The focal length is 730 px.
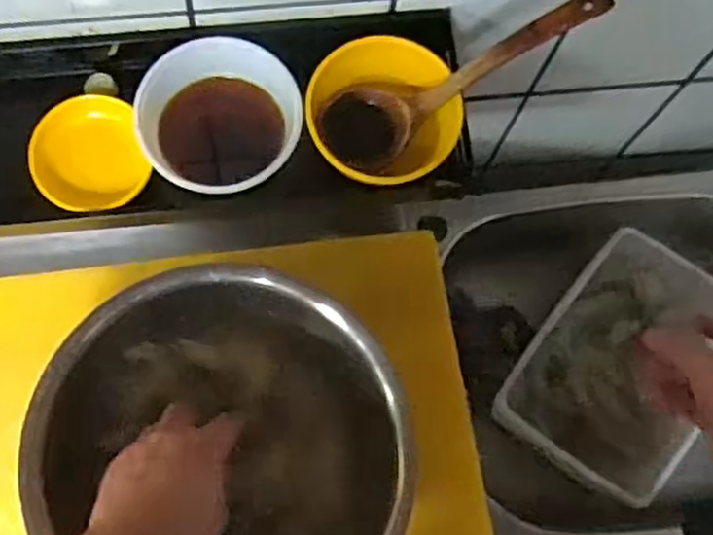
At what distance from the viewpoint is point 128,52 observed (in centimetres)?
56.3

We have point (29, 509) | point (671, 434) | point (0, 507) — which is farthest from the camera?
point (671, 434)

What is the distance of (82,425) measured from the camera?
0.509 metres

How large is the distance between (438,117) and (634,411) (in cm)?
40.4

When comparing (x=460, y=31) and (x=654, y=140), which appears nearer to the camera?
(x=460, y=31)

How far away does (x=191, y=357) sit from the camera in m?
0.570

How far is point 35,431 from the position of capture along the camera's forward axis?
0.485m

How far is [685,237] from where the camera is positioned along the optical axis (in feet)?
2.685

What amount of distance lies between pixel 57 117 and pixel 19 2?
95mm

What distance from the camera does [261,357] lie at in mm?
580

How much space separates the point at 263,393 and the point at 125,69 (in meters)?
0.283

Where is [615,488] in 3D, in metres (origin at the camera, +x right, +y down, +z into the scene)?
(0.242, 0.210, 0.721)

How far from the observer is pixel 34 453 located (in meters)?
0.482

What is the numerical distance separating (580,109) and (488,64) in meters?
0.307

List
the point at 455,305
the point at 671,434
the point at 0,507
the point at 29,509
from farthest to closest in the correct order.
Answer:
the point at 455,305, the point at 671,434, the point at 0,507, the point at 29,509

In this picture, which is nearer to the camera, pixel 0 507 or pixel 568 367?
pixel 0 507

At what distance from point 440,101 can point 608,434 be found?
41.6cm

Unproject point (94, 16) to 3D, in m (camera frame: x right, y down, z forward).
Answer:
(-0.189, -0.181, 0.505)

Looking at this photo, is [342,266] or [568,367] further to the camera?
[568,367]

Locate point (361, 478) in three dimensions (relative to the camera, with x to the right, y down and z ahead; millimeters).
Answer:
(2, 161, 557)

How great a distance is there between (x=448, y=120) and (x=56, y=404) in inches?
13.67

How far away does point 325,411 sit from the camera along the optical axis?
0.570 m

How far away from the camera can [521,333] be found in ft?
2.709
